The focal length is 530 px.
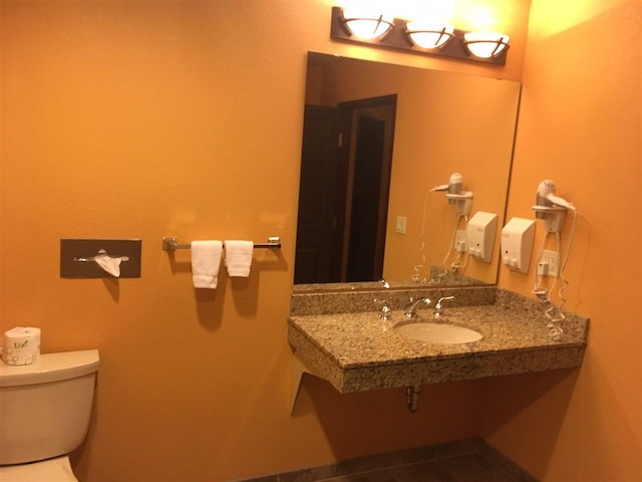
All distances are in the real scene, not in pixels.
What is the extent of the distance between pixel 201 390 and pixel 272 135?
1.04 meters

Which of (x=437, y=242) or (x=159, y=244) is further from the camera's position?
(x=437, y=242)

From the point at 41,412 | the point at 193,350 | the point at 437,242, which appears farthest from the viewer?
the point at 437,242

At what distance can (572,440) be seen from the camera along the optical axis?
2.19m

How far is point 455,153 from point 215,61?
1.16m

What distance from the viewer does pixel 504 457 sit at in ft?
8.39

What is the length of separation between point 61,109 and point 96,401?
105 centimetres

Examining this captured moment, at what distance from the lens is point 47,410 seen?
1.77 metres

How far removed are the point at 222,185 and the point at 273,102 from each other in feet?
1.22

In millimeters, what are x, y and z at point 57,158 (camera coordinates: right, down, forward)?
(-889, -279, 1806)

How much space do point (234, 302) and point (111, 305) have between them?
0.45 meters

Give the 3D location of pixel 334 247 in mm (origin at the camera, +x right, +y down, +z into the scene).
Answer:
(57, 27, 2240)

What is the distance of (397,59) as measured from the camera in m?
2.23

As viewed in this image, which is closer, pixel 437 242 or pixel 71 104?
pixel 71 104

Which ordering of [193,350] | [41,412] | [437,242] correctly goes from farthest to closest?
[437,242] > [193,350] > [41,412]

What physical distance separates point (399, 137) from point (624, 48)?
896 mm

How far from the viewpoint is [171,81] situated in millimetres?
1907

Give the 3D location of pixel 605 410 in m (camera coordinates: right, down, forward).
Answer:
(1.10, 0.65, 2.06)

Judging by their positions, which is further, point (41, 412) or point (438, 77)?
point (438, 77)

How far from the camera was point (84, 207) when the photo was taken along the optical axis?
1858mm

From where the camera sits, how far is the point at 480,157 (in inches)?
98.0

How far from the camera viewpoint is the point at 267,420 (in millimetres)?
2260

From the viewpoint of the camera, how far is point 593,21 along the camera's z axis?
82.1 inches
